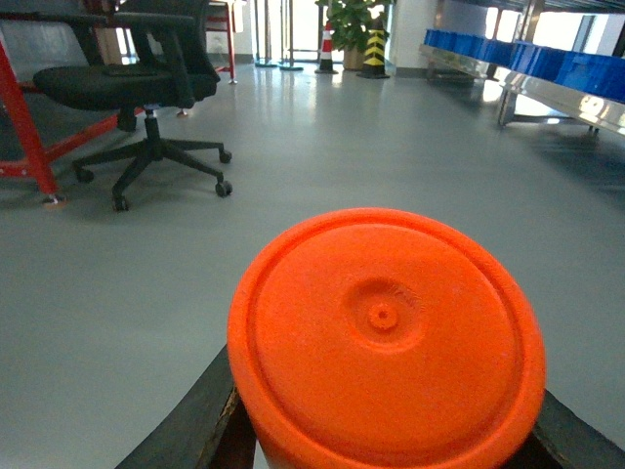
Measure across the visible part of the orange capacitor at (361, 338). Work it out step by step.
Actual size ≈ 5.2 cm
Endpoints: (228, 338), (541, 338)
Size in the image = 541 − 228 = 313 px
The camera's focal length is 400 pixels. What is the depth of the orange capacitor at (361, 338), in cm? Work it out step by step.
Depth = focal length × actual size ÷ size in the image = 400 × 5.2 ÷ 313 = 6.6 cm
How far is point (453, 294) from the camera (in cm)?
6.5
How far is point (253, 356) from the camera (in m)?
0.063
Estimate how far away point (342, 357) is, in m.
0.062
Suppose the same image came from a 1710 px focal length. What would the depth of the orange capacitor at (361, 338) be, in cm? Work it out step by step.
Depth = focal length × actual size ÷ size in the image = 1710 × 5.2 ÷ 313 = 28.4 cm
